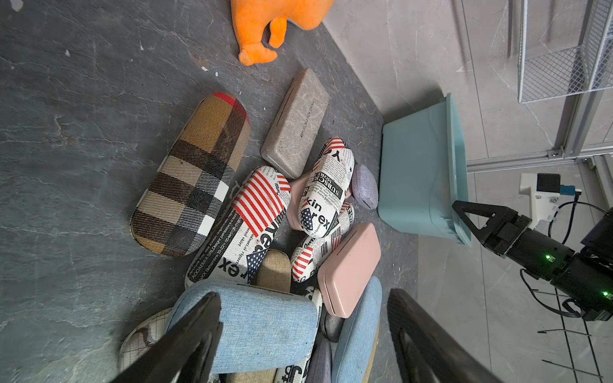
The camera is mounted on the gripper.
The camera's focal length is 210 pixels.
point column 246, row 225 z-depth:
23.3 centimeters
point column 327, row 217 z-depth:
28.5 centimeters
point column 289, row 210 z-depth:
30.7 centimeters
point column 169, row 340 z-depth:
6.6 centimeters
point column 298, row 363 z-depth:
24.8 centimeters
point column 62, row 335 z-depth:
15.4 centimeters
